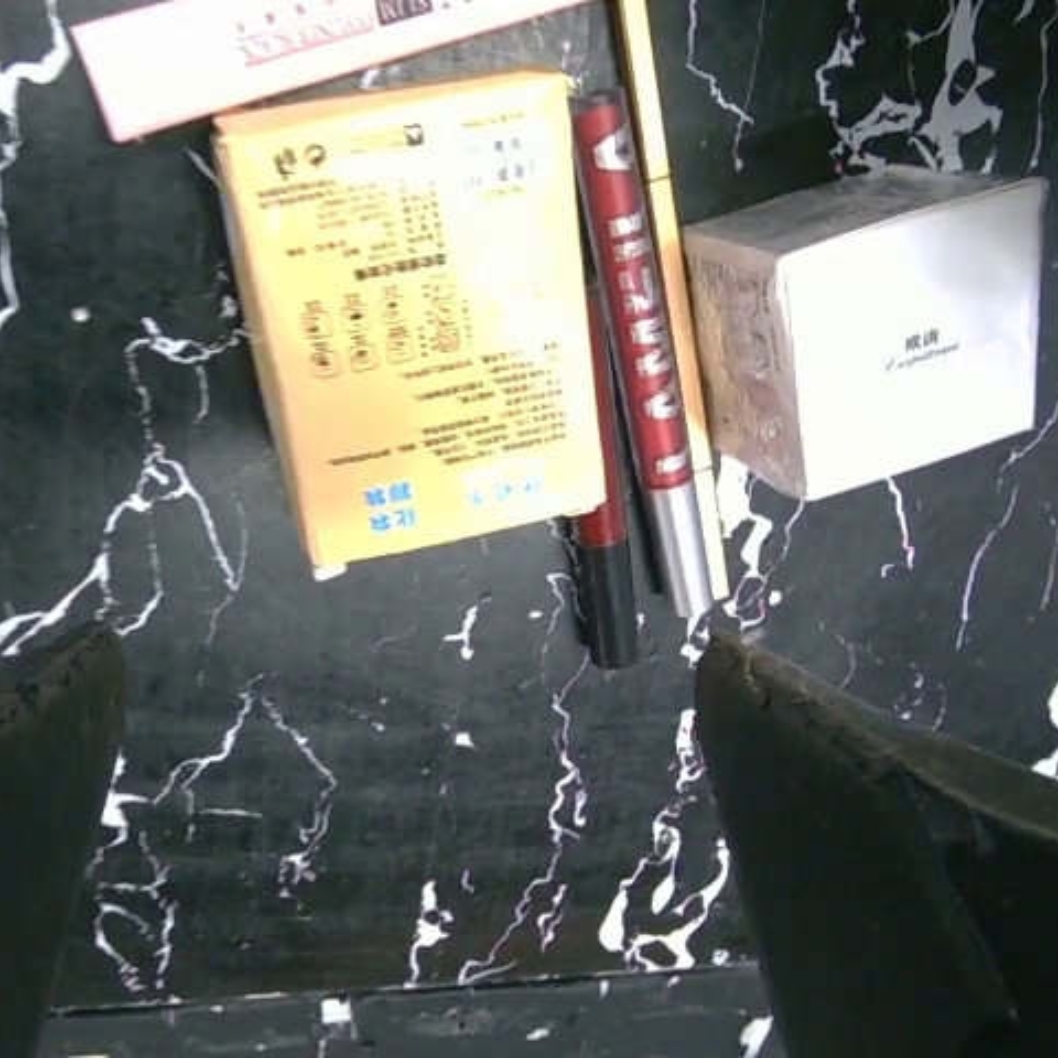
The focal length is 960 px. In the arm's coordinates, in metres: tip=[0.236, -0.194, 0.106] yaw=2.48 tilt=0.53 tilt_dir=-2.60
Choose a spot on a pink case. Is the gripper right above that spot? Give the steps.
Pink case: at (276, 45)
Going straight down, the gripper lands at: (352, 520)
Offset right in the picture ≈ -0.011 m
Offset up in the picture ≈ 0.092 m
Picture right, in the arm's axes = (cos(yaw), sin(yaw)) = (cos(2.48), sin(2.48)) = (-0.789, 0.614)
Picture up, in the arm's axes = (-sin(yaw), cos(yaw)) = (-0.614, -0.789)
Move = offset right * picture right + offset up * picture up = -0.011 * (-0.789, 0.614) + 0.092 * (-0.614, -0.789) = (-0.048, -0.079) m
New position = tip + move = (0.236, -0.194) + (-0.048, -0.079) = (0.188, -0.273) m
Distance to move = sqrt((-0.048)^2 + (-0.079)^2) = 0.092 m
Lined up (within 0.02 m)? 0.092 >= 0.02, so no
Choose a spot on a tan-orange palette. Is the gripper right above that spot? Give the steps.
Tan-orange palette: at (419, 309)
Going straight down, the gripper lands at: (352, 520)
Offset right in the picture ≈ 0.013 m
Offset up in the picture ≈ 0.045 m
Picture right, in the arm's axes = (cos(yaw), sin(yaw)) = (cos(2.48), sin(2.48)) = (-0.789, 0.614)
Picture up, in the arm's axes = (-sin(yaw), cos(yaw)) = (-0.614, -0.789)
Move = offset right * picture right + offset up * picture up = 0.013 * (-0.789, 0.614) + 0.045 * (-0.614, -0.789) = (-0.038, -0.028) m
New position = tip + move = (0.236, -0.194) + (-0.038, -0.028) = (0.198, -0.222) m
Distance to move = sqrt((-0.038)^2 + (-0.028)^2) = 0.047 m
Lined up (within 0.02 m)? 0.047 >= 0.02, so no
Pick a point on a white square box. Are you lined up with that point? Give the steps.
White square box: at (871, 320)
Going straight down, the gripper lands at: (352, 520)
Offset right in the picture ≈ 0.104 m
Offset up in the picture ≈ 0.042 m
Picture right, in the arm's axes = (cos(yaw), sin(yaw)) = (cos(2.48), sin(2.48)) = (-0.789, 0.614)
Picture up, in the arm's axes = (-sin(yaw), cos(yaw)) = (-0.614, -0.789)
Move = offset right * picture right + offset up * picture up = 0.104 * (-0.789, 0.614) + 0.042 * (-0.614, -0.789) = (-0.108, 0.031) m
New position = tip + move = (0.236, -0.194) + (-0.108, 0.031) = (0.128, -0.163) m
Distance to move = sqrt((-0.108)^2 + 0.031^2) = 0.112 m
Lined up (within 0.02 m)? 0.112 >= 0.02, so no
